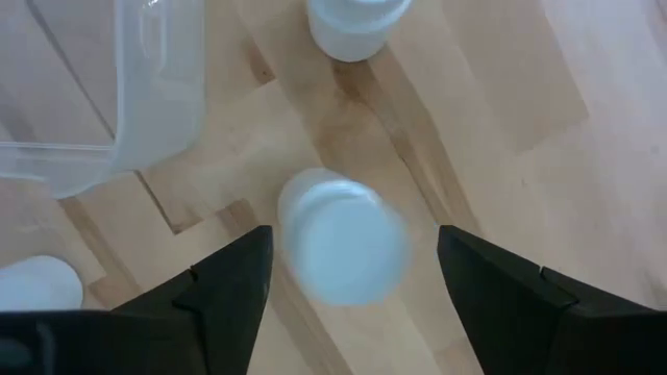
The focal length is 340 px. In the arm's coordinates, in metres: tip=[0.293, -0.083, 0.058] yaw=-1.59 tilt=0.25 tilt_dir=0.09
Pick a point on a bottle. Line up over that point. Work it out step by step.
Bottle: at (350, 24)
Where the gripper would land: (360, 231)
Offset right in the image ≈ -0.004 m
Offset up in the image ≈ 0.074 m
Image right, in the arm's axes = (cos(yaw), sin(yaw)) = (cos(-1.59), sin(-1.59)) = (-0.019, -1.000)
Image up, in the arm's axes = (-sin(yaw), cos(yaw)) = (1.000, -0.019)
Move = offset right × image right + offset up × image up = -0.004 × (-0.019, -1.000) + 0.074 × (1.000, -0.019) = (0.074, 0.003) m
Goal = tip + move = (0.293, -0.083) + (0.074, 0.003) = (0.367, -0.080) m
Distance to move = √(0.074² + 0.003²) = 0.074 m
Lined up before moving (within 0.02 m)? 0.074 ≥ 0.02, so no
